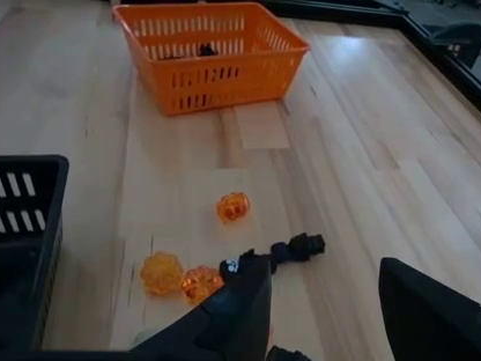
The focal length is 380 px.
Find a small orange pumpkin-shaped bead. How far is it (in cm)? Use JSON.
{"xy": [234, 204], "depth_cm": 25.8}
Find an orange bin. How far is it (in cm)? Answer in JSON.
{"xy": [175, 32], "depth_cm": 37.5}
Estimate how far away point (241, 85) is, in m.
0.344
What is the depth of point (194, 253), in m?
0.237
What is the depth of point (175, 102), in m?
0.324
